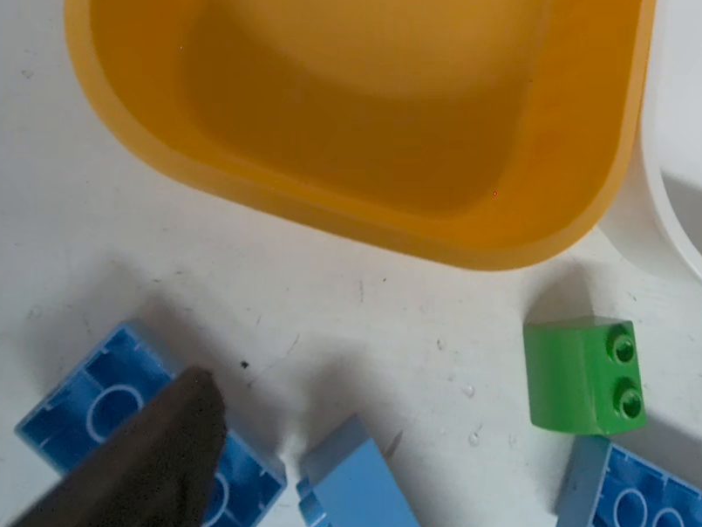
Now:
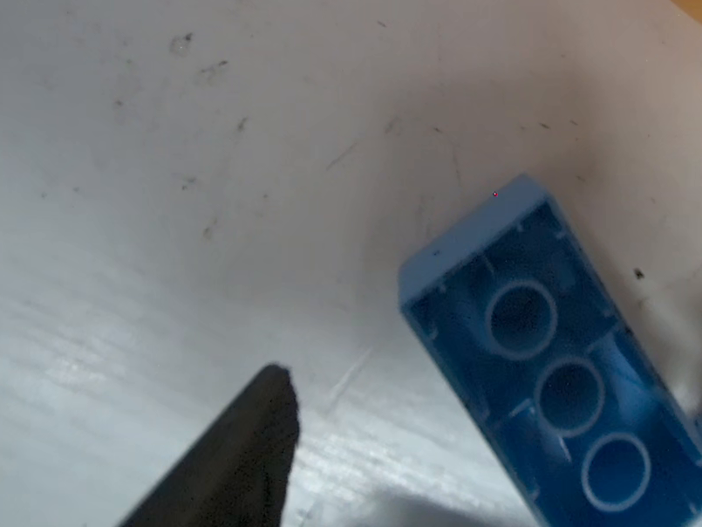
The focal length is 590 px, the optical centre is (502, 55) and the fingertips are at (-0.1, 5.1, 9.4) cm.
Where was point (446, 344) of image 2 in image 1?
[59, 445]
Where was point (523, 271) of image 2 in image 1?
[117, 380]
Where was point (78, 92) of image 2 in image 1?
out of view
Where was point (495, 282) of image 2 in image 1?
[97, 392]
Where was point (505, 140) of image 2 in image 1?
[124, 298]
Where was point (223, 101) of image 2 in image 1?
out of view
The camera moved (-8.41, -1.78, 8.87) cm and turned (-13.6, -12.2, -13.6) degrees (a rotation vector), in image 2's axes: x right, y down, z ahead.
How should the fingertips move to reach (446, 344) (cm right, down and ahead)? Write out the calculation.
Same point in image 1: (59, 445)
Lens distortion: small
Corrected for the turn = (59, 445) rotated by (13.6, 12.2, 13.6) degrees = (213, 161)
Parallax in x = 213 - 446 = -233 px
Pixels from centre = 213 - 502 = -289 px
Depth = (focal length * move right - pixels from centre * move ahead) / parallax = (590 * (-8.41) - (-289) * 8.87) / (-233) = (-4961.9 - (-2563.43)) / (-233) = -2398.47 / (-233) = 10.3 cm
Right of the camera ~ -1.0 cm
Down from the camera ~ 4.7 cm
From the fingertips = (right, down, depth) - fingertips = (-1.0, 4.7, 10.3) - (-0.1, 5.1, 9.4) = (-0.9, -0.4, 0.9) cm
Would the fingertips close on that exact spot? maybe
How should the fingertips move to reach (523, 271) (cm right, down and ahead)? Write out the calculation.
Same point in image 1: (117, 380)
Lens distortion: small
Corrected for the turn = (117, 380) rotated by (13.6, 12.2, 13.6) degrees = (259, 127)
Parallax in x = 259 - 523 = -264 px
Pixels from centre = 259 - 502 = -243 px
Depth = (focal length * move right - pixels from centre * move ahead) / parallax = (590 * (-8.41) - (-243) * 8.87) / (-264) = (-4961.9 - (-2155.41)) / (-264) = -2806.49 / (-264) = 10.6 cm
Right of the camera ~ 0.4 cm
Down from the camera ~ 3.6 cm
From the fingertips = (right, down, depth) - fingertips = (0.4, 3.6, 10.6) - (-0.1, 5.1, 9.4) = (0.5, -1.5, 1.2) cm
Would the fingertips close on that exact spot? no
